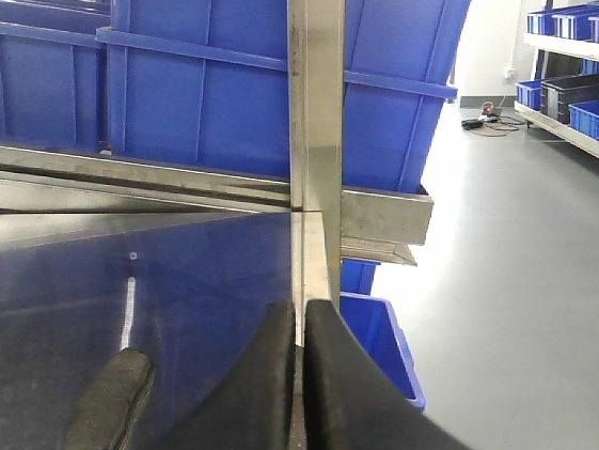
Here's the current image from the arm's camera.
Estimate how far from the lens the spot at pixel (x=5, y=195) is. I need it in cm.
Roughly 65.5cm.
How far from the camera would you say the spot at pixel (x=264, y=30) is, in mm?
Roughly 656mm.
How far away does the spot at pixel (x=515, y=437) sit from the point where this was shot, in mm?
Roughly 1359mm.
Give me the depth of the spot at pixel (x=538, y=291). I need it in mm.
Roughly 1983mm.
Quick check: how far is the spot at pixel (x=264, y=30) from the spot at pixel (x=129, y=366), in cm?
Roughly 45.4cm.
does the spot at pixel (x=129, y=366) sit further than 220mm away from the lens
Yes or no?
Yes.
